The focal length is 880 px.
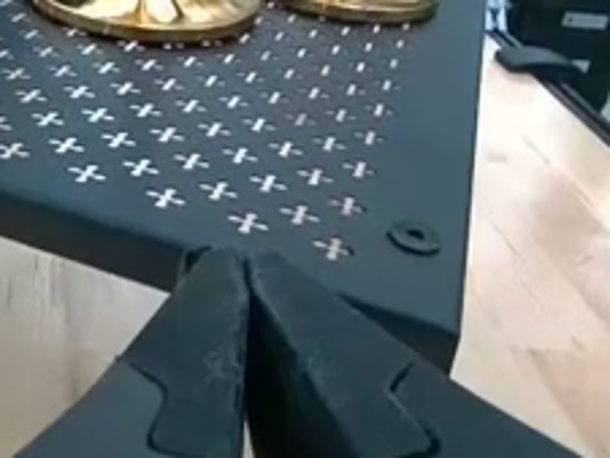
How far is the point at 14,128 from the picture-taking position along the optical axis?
171mm

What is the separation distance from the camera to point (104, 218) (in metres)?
0.153

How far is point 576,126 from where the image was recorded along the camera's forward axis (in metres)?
0.586

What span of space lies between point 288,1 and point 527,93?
387 millimetres

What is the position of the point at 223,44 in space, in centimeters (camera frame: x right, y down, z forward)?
(-2.2, -4.9, 22.8)

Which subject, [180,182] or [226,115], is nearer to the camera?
[180,182]

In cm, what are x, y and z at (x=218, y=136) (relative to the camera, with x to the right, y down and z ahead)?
(-1.9, -2.0, 18.6)

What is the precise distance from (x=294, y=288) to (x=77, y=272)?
0.279m

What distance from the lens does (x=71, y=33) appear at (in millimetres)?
215

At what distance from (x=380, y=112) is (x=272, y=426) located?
0.130 m

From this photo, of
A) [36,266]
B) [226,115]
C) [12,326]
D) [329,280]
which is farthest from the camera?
[36,266]

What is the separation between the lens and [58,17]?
219 millimetres

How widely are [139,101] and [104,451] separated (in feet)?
0.462

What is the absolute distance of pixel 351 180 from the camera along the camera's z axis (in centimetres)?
18.2

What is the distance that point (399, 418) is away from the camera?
68 millimetres

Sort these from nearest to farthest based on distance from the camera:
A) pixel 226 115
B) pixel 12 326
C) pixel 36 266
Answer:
pixel 226 115, pixel 12 326, pixel 36 266

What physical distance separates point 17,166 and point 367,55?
0.111m

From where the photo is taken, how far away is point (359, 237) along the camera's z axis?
165mm

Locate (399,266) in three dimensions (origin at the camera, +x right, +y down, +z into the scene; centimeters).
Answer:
(1.6, 0.6, 16.0)

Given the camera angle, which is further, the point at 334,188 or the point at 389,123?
the point at 389,123

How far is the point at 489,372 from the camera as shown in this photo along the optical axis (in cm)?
36.4

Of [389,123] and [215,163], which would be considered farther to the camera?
[389,123]

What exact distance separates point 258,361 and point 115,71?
12.6 cm
